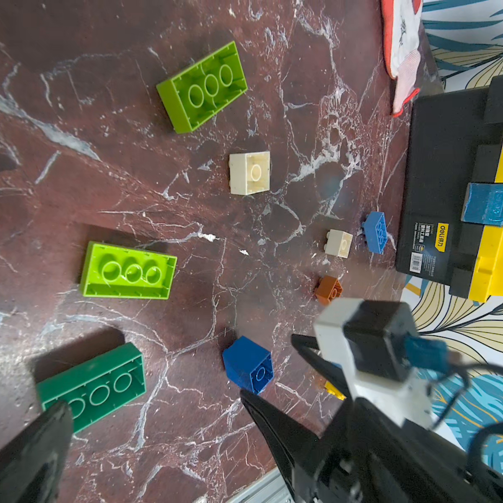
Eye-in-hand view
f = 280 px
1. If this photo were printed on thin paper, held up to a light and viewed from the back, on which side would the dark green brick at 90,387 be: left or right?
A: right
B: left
A
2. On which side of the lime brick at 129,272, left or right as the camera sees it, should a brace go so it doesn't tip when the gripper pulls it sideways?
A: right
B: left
A
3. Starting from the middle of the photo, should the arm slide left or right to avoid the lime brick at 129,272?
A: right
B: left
A
